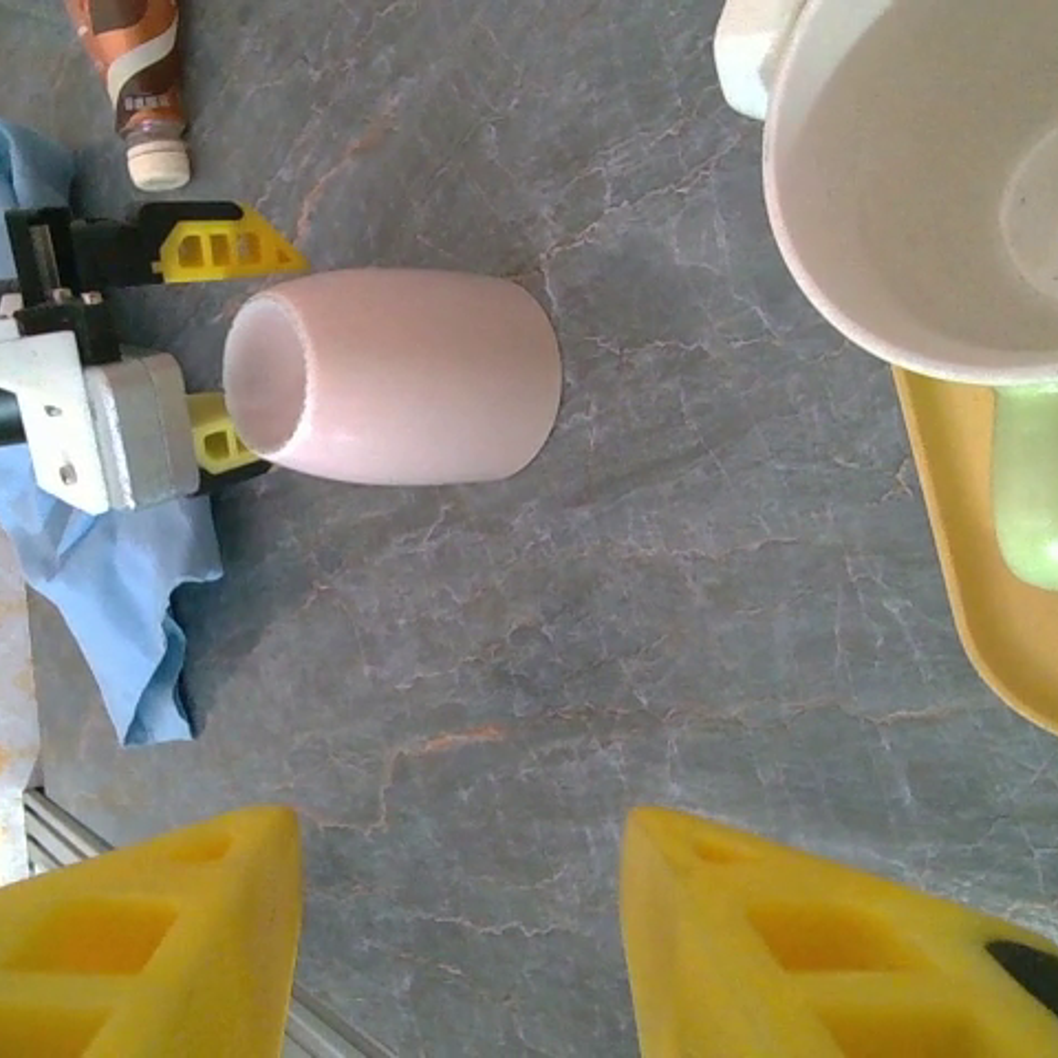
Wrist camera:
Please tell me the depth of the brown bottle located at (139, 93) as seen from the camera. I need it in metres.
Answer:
Depth: 0.462 m.
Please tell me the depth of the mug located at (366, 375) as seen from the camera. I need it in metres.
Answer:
Depth: 0.269 m.
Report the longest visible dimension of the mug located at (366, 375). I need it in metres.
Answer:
I make the mug located at (366, 375) about 0.120 m.
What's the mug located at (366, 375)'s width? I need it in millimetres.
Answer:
Approximately 73 mm.
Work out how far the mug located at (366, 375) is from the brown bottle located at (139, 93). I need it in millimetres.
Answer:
I get 304 mm.
